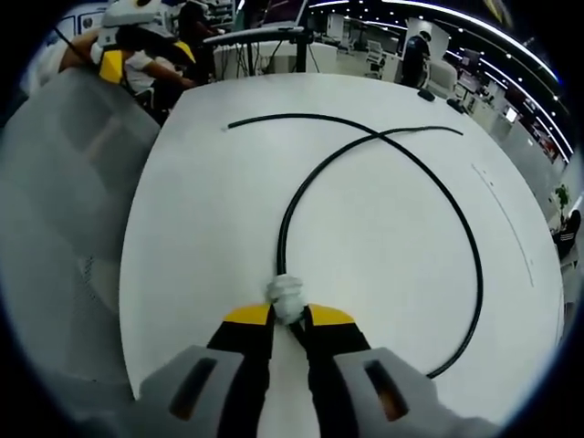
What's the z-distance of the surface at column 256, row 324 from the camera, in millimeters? about 83 mm
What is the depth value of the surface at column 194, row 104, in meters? about 0.319 m
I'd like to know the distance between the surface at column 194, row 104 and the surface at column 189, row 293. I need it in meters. about 0.383 m
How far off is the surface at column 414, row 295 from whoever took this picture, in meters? about 0.127 m
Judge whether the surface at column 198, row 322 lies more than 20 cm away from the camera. no
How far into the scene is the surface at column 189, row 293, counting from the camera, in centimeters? about 12.5 cm
